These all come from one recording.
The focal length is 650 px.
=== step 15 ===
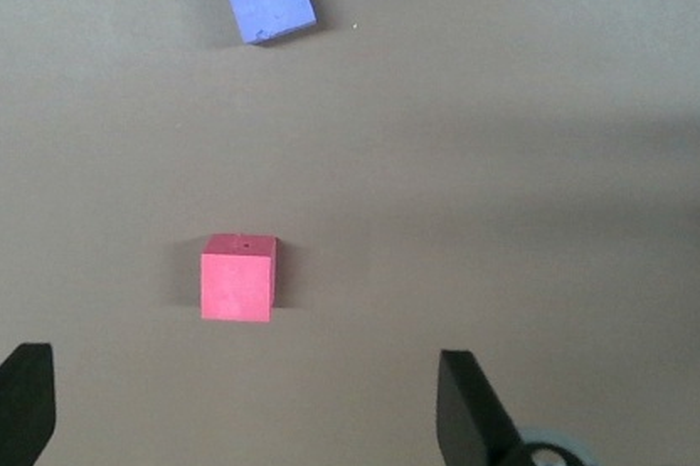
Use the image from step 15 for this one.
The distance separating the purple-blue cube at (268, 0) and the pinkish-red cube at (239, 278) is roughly 0.233 meters.
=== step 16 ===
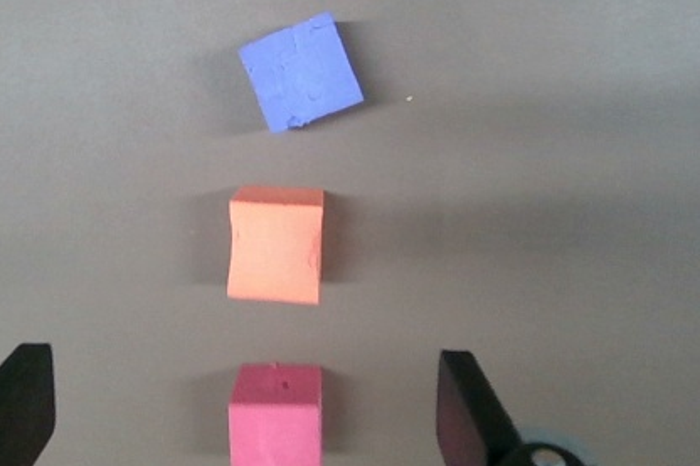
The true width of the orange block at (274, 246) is 0.057 meters.
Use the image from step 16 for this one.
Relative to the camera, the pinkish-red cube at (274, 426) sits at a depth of 0.424 meters.
